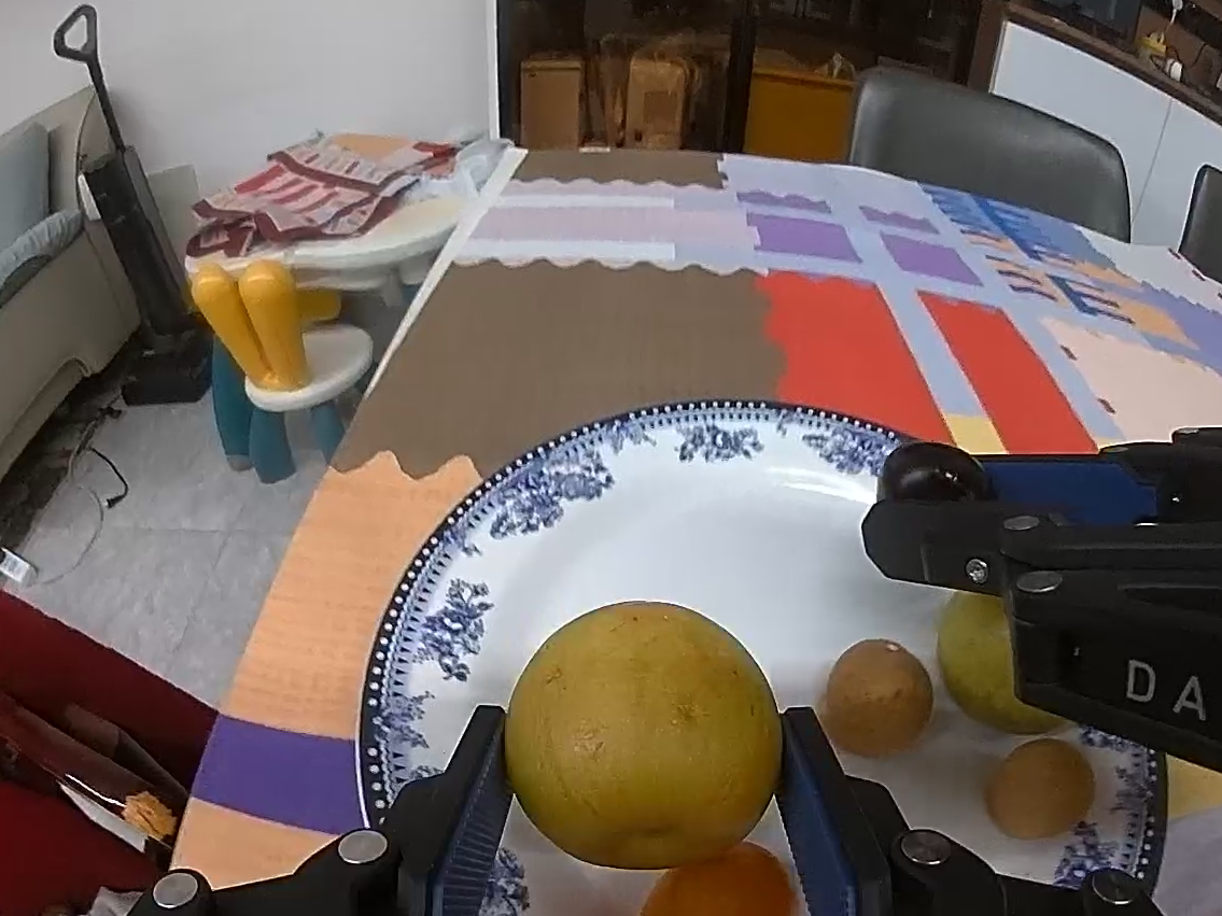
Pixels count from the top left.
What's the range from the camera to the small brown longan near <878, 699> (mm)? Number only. 142
